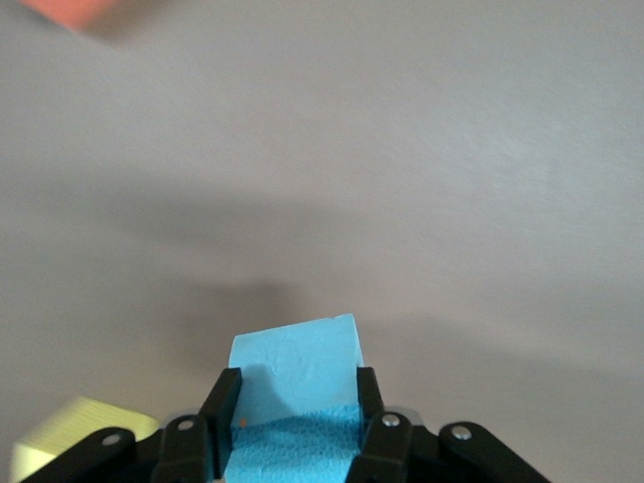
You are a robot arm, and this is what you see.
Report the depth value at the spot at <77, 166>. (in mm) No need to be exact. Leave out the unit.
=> 278
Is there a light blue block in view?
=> Yep
